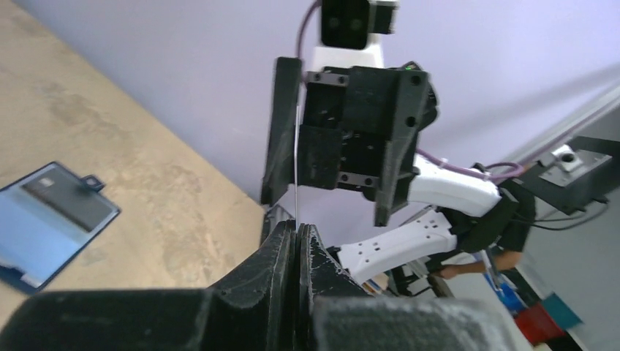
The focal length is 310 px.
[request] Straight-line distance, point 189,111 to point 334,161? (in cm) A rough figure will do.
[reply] Around 53 centimetres, point to point.
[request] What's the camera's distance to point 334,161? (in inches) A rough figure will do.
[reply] Somewhere near 10 inches.
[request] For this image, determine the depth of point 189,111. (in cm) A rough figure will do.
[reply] I'd estimate 69 centimetres.
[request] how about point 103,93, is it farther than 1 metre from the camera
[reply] no
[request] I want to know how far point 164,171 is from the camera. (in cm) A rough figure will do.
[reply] It's roughly 58 centimetres from the lens.
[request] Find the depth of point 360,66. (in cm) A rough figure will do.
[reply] Estimated at 24 centimetres.
